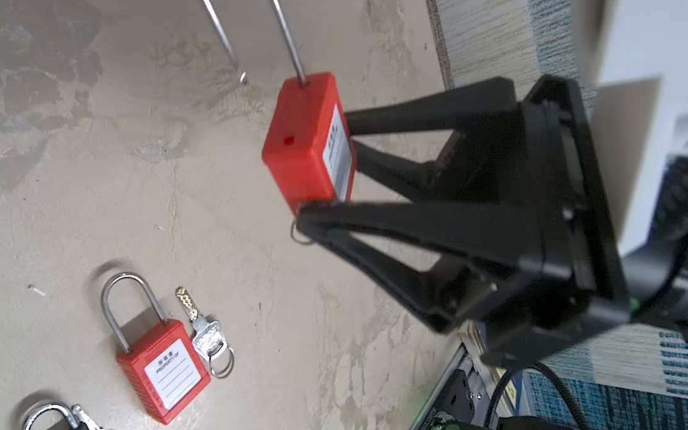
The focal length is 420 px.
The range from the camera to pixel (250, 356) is 306mm.
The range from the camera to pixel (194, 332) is 272mm.
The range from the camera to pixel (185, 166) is 279mm.
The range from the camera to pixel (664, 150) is 125mm.
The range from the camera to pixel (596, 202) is 154mm.
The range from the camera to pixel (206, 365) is 276mm.
